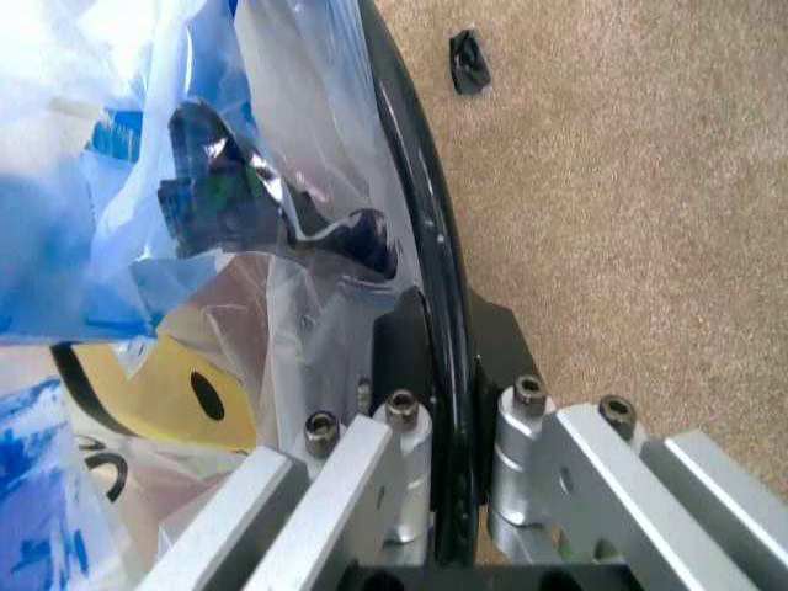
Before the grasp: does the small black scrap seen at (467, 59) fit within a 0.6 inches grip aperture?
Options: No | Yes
No

